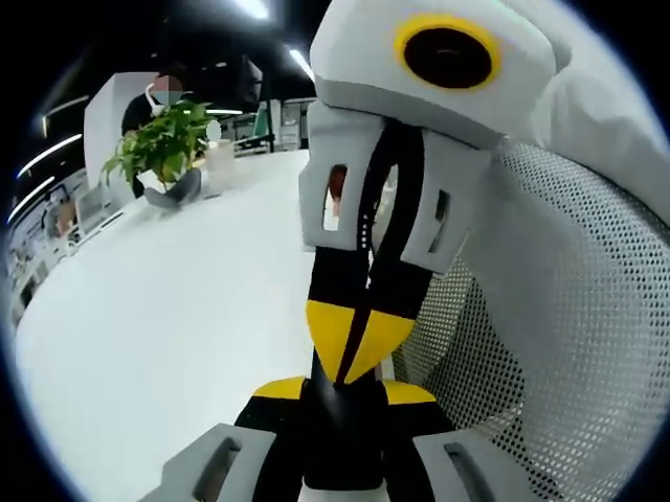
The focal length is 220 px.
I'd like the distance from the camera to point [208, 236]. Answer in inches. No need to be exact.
11 in from the camera.
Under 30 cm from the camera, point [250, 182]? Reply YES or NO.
NO.
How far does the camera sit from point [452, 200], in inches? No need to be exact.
Roughly 3 in.
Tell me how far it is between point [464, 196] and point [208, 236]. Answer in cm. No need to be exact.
It comes to 34 cm.
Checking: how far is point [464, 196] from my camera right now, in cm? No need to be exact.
I'd say 8 cm.
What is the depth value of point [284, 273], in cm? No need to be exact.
Around 22 cm.
